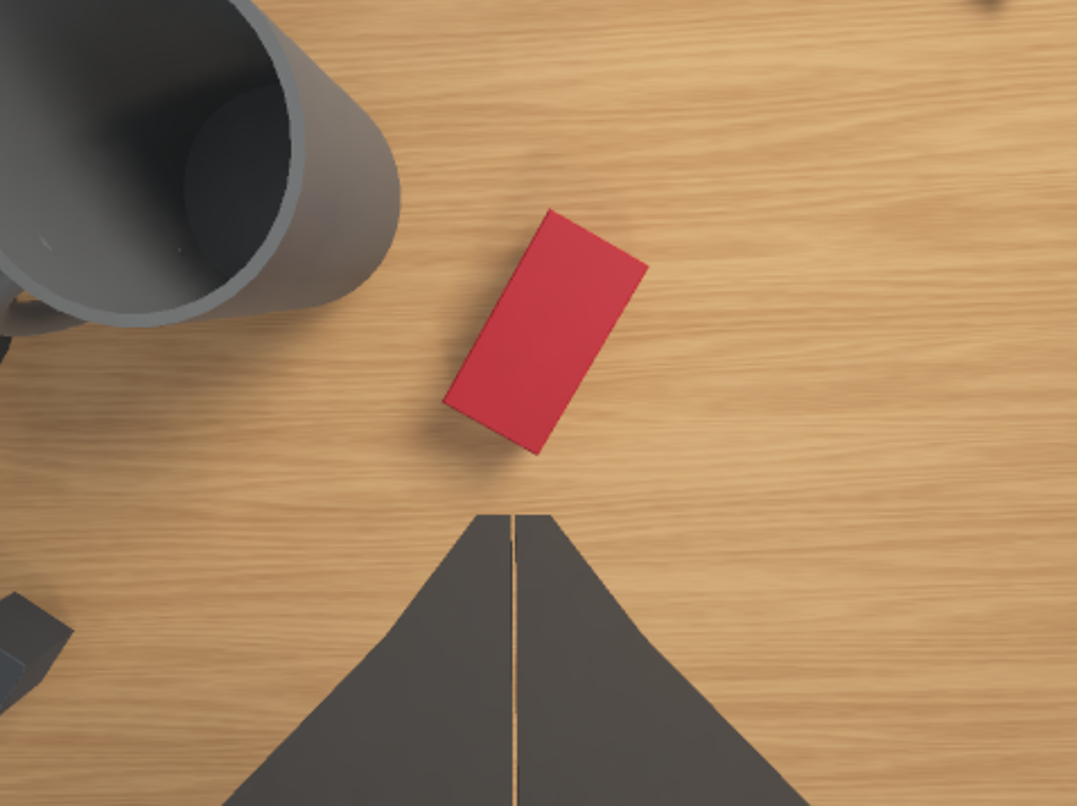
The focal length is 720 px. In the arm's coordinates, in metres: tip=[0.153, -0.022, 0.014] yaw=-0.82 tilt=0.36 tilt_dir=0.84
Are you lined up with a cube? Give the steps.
Cube: at (1, 655)
Where the gripper would land: (523, 430)
Error right in the picture ≈ -0.188 m
Error up in the picture ≈ -0.083 m
Picture right, in the arm's axes = (cos(yaw), sin(yaw)) = (cos(-0.82), sin(-0.82)) = (0.682, -0.731)
Picture up, in the arm's axes = (-sin(yaw), cos(yaw)) = (0.731, 0.682)
Move = error right × picture right + error up × picture up = -0.188 × (0.682, -0.731) + (-0.083) × (0.731, 0.682) = (-0.189, 0.081) m
Target = tip + move = (0.153, -0.022) + (-0.189, 0.081) = (-0.036, 0.059) m
Length of the move = √((-0.189)² + 0.081²) = 0.206 m
Lined up (within 0.02 m)? 0.206 ≥ 0.02, so no
